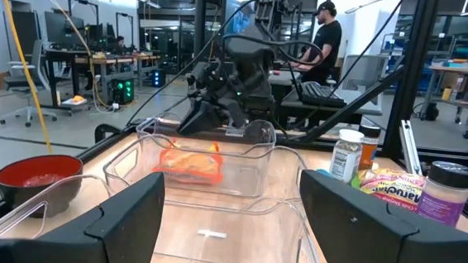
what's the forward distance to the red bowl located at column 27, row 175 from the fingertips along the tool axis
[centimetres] 27.4 centimetres
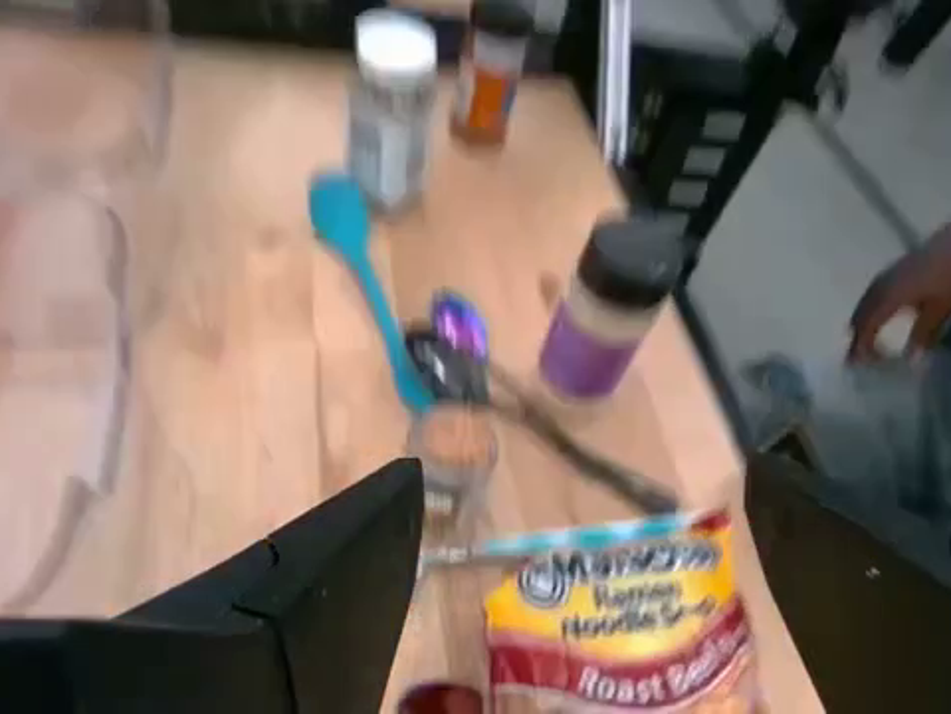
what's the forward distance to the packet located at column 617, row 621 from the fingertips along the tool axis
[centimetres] 9.9 centimetres
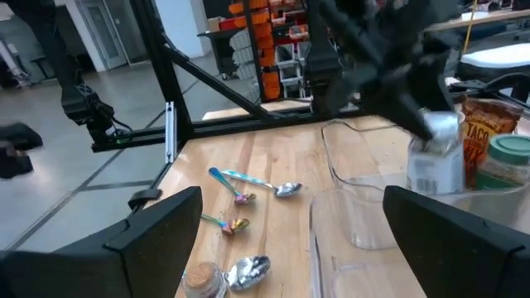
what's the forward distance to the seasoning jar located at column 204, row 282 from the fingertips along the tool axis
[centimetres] 10.5 centimetres
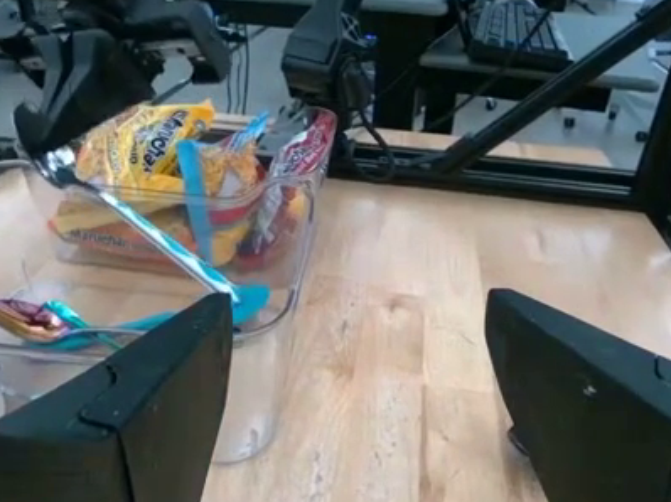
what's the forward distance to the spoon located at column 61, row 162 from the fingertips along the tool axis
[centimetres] 26.1 centimetres
